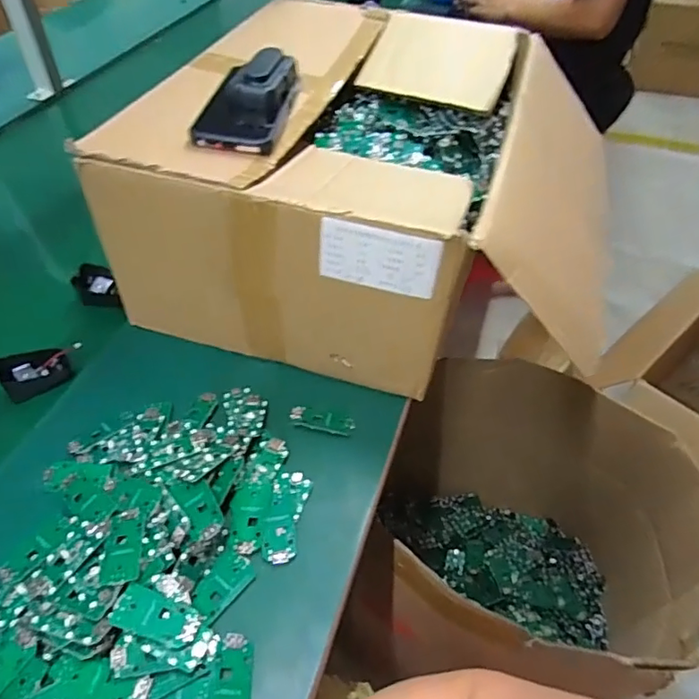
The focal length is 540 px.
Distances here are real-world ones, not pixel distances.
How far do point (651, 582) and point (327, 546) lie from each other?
25.50 inches

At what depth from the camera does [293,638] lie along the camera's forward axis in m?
0.412

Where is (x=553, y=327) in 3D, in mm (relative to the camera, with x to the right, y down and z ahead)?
(175, -19, 473)

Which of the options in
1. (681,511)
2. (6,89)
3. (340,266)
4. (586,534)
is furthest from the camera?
(6,89)

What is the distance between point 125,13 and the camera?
1.541 m

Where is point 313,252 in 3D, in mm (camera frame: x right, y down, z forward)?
(-32, -84, 473)

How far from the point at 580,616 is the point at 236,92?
3.270 ft

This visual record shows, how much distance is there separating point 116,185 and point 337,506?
1.163 ft

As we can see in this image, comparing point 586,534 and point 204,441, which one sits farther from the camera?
point 586,534

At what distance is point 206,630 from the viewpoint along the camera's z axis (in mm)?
405

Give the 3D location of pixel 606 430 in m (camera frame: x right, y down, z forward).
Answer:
(0.396, 0.127, 0.848)

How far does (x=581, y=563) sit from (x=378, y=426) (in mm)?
703

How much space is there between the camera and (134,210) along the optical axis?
1.671ft

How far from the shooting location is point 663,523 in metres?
0.813

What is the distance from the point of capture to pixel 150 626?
1.288 ft

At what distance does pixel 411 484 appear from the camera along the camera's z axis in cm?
106.4

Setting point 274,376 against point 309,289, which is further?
point 274,376

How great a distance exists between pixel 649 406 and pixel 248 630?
38.03 inches

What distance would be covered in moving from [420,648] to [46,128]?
4.129 ft

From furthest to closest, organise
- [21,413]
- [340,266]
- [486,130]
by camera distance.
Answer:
[486,130] → [21,413] → [340,266]

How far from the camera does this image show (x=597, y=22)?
1.160 metres

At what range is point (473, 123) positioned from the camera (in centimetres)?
69.1

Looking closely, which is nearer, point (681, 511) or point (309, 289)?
point (309, 289)
